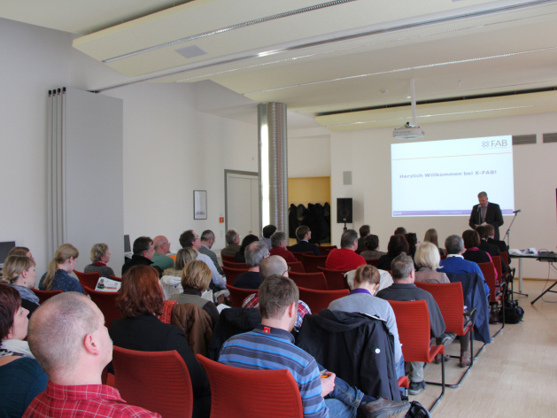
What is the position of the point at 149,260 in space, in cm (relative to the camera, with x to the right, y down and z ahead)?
(-125, 50, 434)

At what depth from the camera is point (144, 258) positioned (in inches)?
169

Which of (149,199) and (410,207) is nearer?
(149,199)

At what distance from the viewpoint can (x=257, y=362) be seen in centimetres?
170

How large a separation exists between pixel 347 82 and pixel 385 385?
18.3 ft

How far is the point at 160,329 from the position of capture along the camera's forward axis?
6.66ft

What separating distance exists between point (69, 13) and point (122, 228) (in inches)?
125

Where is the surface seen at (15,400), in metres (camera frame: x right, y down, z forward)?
(-0.87, 0.63, 1.47)

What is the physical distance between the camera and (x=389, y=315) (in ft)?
8.29

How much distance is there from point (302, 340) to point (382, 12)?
3268 mm

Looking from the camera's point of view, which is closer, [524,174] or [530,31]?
[530,31]

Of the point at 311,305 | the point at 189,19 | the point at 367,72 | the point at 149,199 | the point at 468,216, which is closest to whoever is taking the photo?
the point at 311,305

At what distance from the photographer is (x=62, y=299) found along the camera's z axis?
1.21 m

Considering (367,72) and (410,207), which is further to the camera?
(410,207)

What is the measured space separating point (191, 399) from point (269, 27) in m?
3.74

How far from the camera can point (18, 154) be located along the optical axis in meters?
5.82

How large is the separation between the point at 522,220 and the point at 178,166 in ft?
22.2

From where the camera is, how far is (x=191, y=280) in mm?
2634

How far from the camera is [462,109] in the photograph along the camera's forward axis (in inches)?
330

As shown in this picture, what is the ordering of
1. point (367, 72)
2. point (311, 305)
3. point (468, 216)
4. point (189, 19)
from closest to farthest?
point (311, 305), point (189, 19), point (367, 72), point (468, 216)

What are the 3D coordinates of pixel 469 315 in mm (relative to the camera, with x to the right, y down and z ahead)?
(1574, 878, 3720)

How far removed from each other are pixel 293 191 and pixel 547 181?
273 inches

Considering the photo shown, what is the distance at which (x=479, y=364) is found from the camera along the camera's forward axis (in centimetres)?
400
